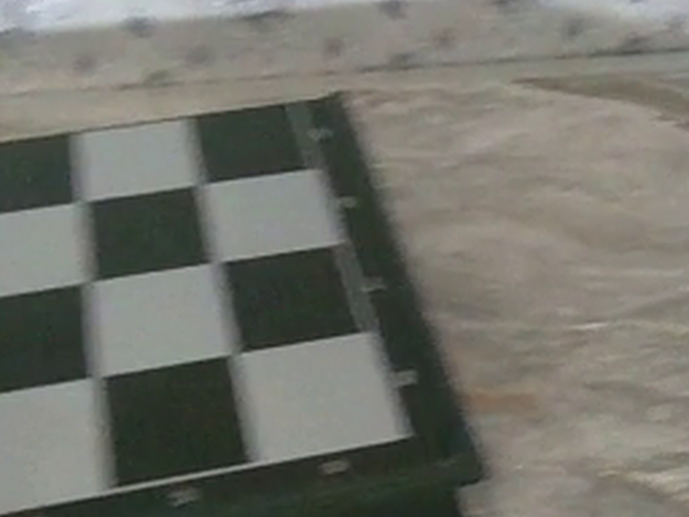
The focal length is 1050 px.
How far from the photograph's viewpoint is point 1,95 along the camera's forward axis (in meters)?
0.485

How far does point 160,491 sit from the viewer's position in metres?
0.271

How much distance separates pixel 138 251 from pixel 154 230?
0.036 ft

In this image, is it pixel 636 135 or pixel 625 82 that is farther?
pixel 625 82

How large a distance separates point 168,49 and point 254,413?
257 mm

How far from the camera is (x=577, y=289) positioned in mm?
381

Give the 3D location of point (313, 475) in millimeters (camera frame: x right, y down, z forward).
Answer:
(-8, 57, 274)

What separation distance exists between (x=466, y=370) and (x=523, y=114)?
0.495 ft

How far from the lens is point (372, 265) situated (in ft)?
1.090

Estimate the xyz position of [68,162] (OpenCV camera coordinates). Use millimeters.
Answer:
(-95, -32, 372)

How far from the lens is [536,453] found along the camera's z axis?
0.327 metres

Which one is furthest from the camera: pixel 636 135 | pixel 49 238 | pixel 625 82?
pixel 625 82

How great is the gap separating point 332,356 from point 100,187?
11.1 cm

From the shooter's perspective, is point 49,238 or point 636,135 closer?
point 49,238

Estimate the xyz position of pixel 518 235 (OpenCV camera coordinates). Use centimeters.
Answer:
(6.6, -0.8, 40.4)

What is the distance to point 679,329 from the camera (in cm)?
36.5

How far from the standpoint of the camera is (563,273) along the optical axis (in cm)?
38.8

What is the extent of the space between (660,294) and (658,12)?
19.5cm

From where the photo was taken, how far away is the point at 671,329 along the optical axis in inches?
14.38

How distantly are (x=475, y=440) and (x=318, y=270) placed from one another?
0.080 metres

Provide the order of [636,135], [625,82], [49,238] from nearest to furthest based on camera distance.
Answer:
1. [49,238]
2. [636,135]
3. [625,82]

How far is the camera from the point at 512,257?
0.395 m
